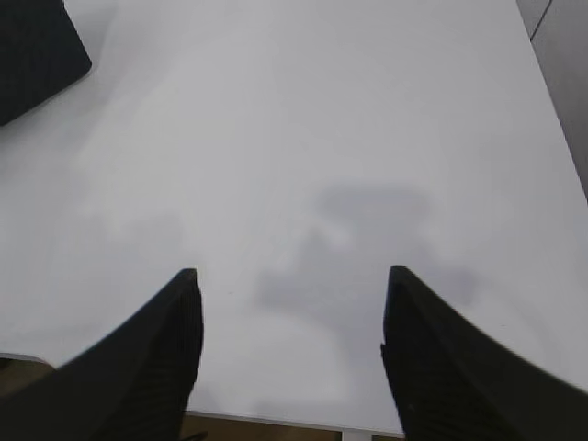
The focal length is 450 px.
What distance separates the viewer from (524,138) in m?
0.473

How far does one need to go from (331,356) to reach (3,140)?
368mm

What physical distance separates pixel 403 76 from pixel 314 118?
0.126 metres

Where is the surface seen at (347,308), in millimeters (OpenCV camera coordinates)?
(41, 83, 357)

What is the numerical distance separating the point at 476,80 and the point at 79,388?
1.773 ft

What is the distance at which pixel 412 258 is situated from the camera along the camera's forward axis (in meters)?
0.385

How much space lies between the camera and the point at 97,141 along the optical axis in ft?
1.448

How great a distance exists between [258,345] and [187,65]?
0.328 metres

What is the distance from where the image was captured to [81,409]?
0.062 m

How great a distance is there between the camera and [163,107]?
18.60 inches

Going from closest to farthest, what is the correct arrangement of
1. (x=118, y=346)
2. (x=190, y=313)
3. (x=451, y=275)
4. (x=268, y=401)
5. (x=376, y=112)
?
(x=118, y=346)
(x=190, y=313)
(x=268, y=401)
(x=451, y=275)
(x=376, y=112)

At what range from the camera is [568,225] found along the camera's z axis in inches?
16.24

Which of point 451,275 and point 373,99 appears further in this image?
point 373,99

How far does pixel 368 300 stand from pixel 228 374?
121 millimetres

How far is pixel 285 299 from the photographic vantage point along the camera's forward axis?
14.12 inches

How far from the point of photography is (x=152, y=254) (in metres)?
0.376

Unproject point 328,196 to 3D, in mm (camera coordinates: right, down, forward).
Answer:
(30, -7, 418)

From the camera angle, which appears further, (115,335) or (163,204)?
(163,204)

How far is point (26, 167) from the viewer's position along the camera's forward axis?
420mm

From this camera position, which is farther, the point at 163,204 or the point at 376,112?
the point at 376,112

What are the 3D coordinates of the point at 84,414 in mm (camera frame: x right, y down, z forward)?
(-28, 28, 60)

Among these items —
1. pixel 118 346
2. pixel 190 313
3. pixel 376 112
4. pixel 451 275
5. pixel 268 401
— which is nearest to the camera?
pixel 118 346

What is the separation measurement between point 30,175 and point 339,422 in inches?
13.37
